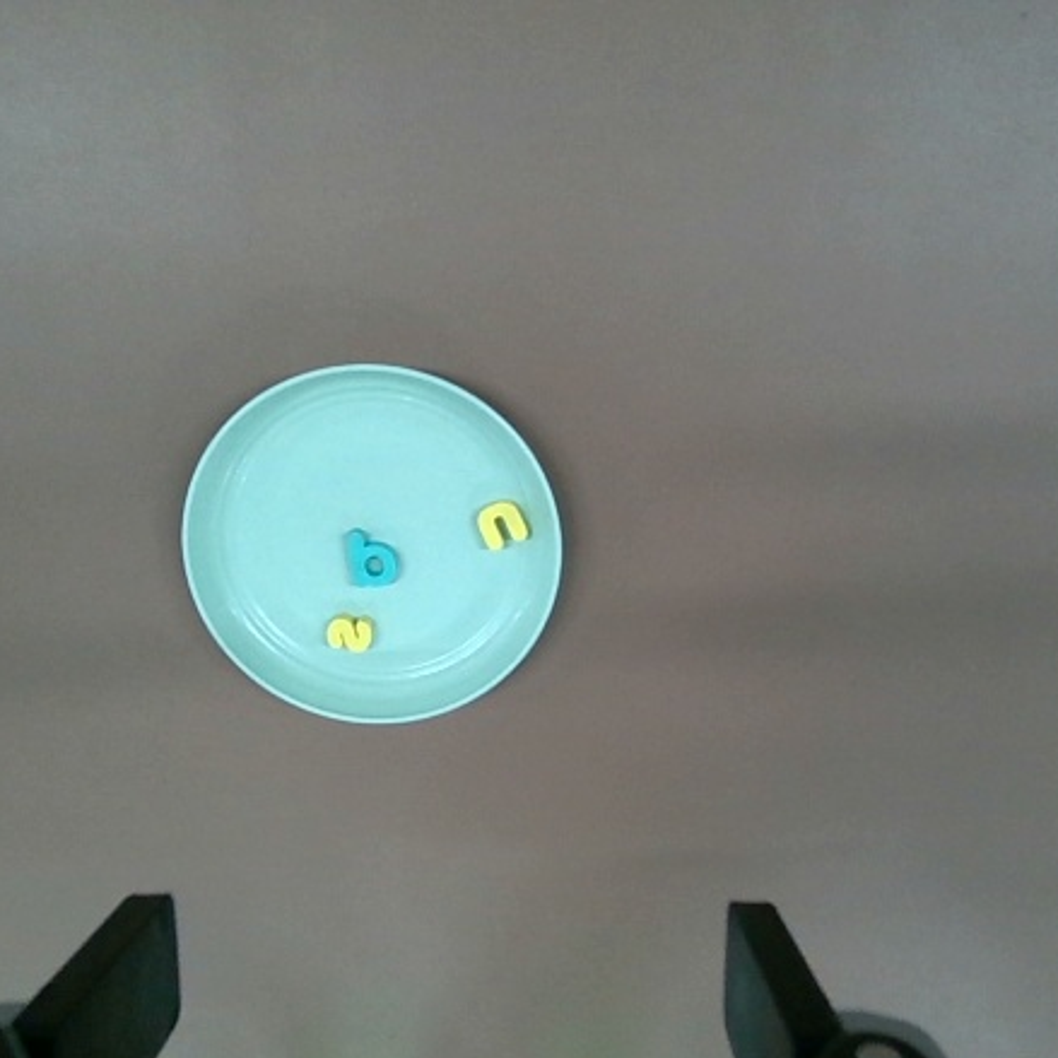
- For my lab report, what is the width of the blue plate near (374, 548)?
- 8 inches.
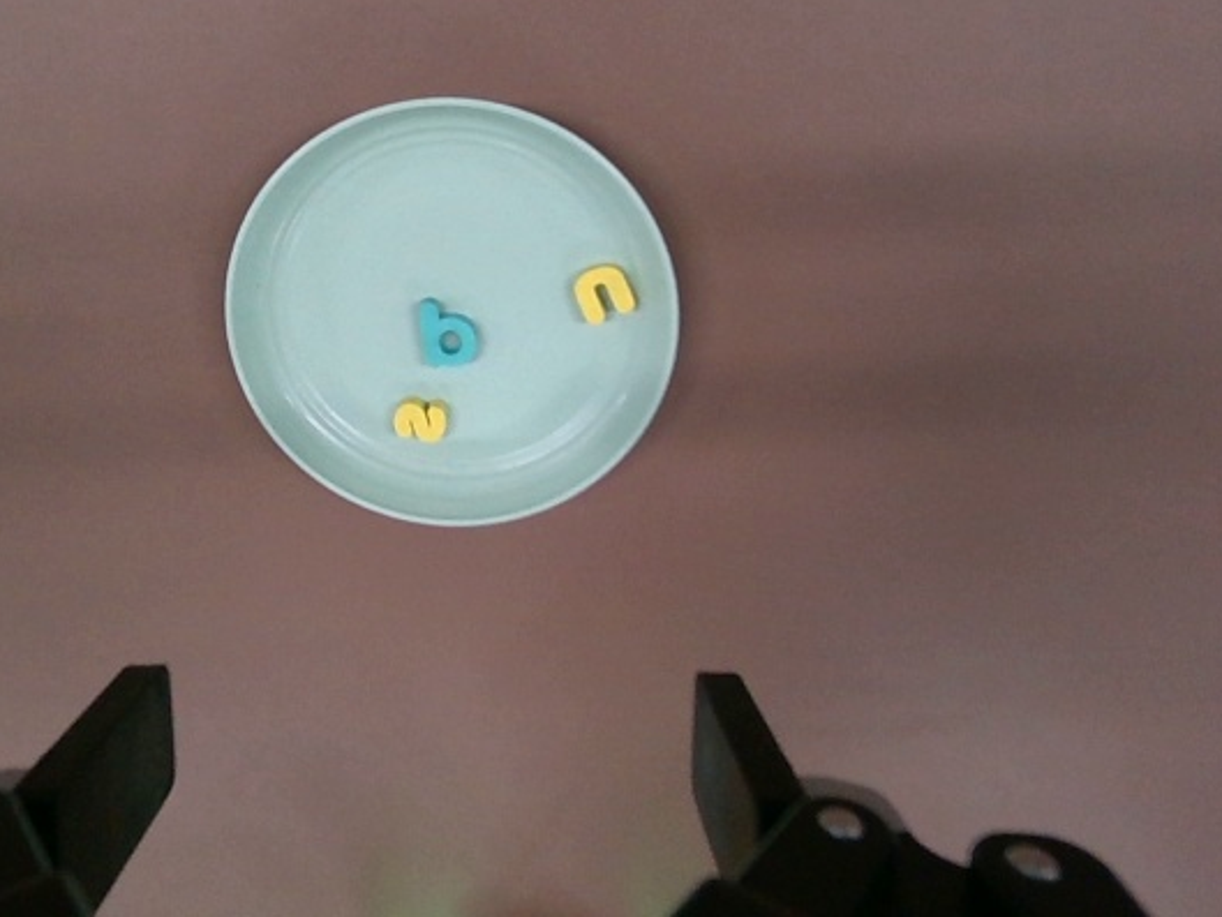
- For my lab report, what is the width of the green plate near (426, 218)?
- 8 inches.
